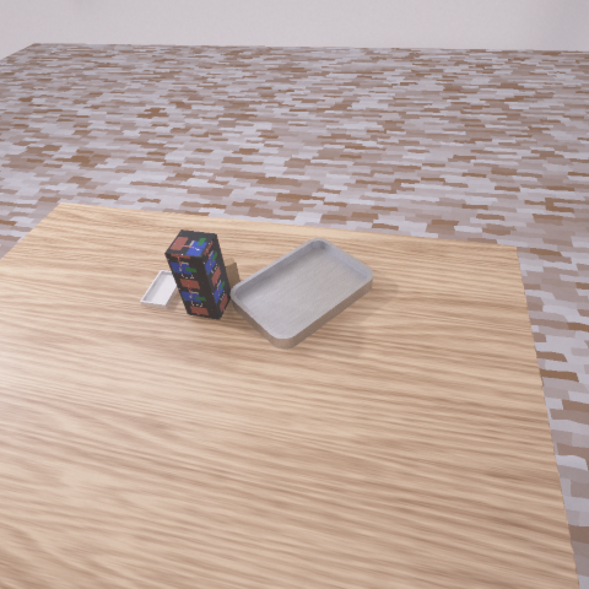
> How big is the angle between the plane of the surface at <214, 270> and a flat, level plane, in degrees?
around 90 deg
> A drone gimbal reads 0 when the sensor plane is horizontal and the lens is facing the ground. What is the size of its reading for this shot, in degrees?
around 44 deg
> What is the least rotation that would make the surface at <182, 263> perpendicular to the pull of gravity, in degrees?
around 90 deg
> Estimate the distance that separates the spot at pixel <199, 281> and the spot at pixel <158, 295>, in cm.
around 14 centimetres
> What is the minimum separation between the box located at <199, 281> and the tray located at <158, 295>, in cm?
around 4 centimetres
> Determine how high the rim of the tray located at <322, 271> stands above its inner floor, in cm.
around 2 centimetres
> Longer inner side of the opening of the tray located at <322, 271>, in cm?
around 20 centimetres
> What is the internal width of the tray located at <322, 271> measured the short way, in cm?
around 14 centimetres
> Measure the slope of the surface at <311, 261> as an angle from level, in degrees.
around 0 deg
